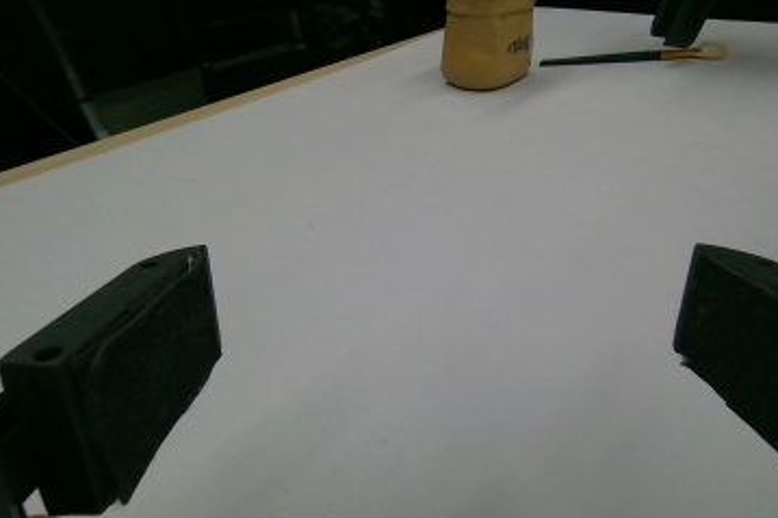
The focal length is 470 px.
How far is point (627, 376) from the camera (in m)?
0.167
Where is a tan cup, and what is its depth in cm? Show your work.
Location: (488, 24)
Edges: (445, 45), (532, 45)
Size in the image = 532 − 445 = 87 px
True size ≈ 7.4 cm
Depth = focal length × true size ÷ size in the image = 470 × 7.4 ÷ 87 = 40.0 cm
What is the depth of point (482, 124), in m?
0.354
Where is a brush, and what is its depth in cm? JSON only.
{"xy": [709, 50], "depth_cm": 44.2}
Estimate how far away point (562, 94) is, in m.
0.391
